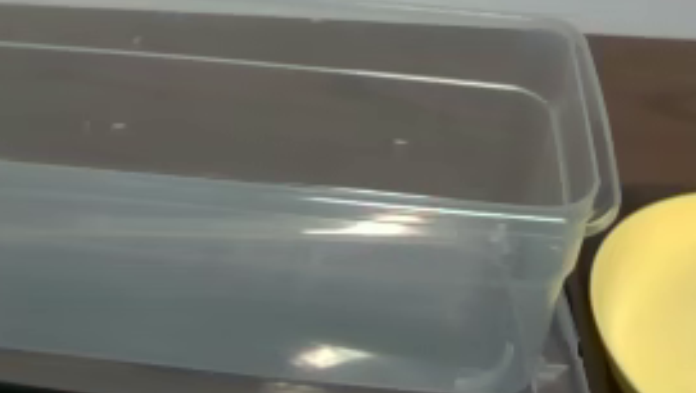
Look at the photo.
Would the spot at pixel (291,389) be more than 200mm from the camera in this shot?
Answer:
Yes.
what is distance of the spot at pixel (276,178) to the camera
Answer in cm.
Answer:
41.1cm.
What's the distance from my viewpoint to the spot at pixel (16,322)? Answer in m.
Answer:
0.318m.
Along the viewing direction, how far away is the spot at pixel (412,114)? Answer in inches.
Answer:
14.8in.
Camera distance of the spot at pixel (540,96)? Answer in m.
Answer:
0.351m.
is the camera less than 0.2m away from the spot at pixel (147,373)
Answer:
No.
